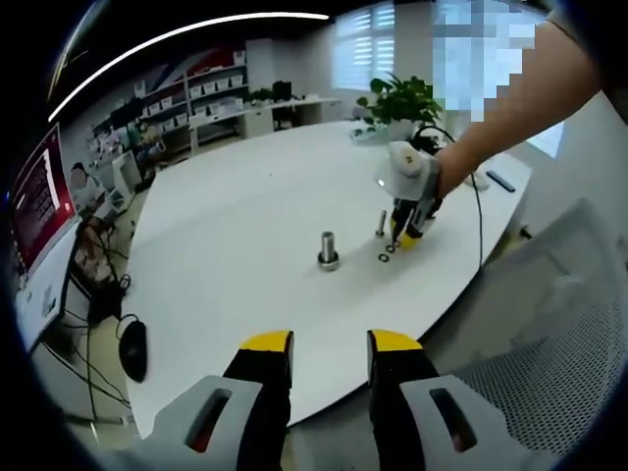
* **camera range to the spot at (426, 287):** 316 millimetres.
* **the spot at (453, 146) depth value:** 243 millimetres.
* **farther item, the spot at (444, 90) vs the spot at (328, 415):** The spot at (444, 90).
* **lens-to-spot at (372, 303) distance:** 300 millimetres.
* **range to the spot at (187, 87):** 3140 millimetres.
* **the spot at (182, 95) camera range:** 3187 millimetres.
